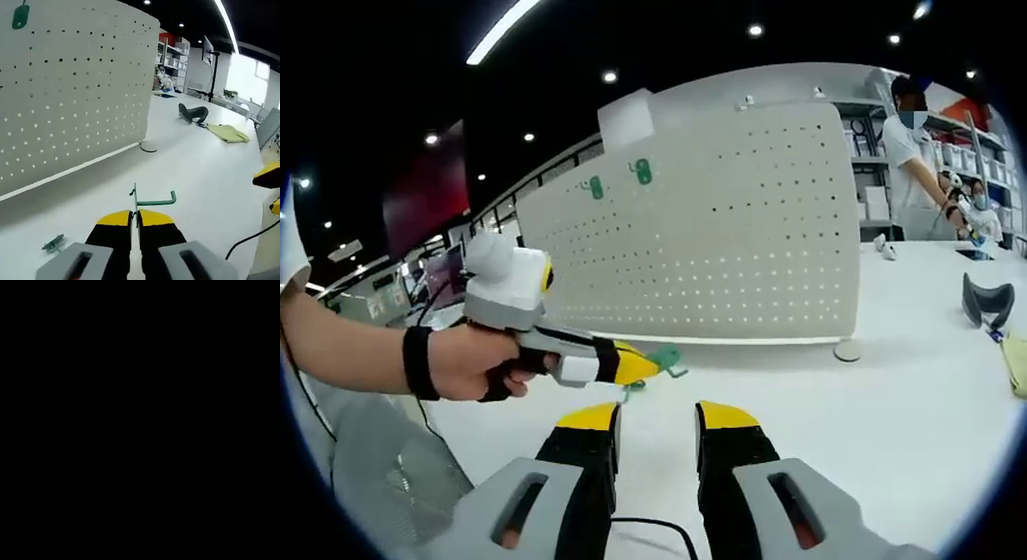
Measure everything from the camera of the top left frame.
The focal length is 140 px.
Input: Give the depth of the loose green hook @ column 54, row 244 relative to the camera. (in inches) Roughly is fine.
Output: Maybe 5 inches.
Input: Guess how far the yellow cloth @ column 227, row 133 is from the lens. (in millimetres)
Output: I'd estimate 620 millimetres.
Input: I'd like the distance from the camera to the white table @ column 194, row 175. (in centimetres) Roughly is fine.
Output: It's roughly 32 centimetres from the lens.
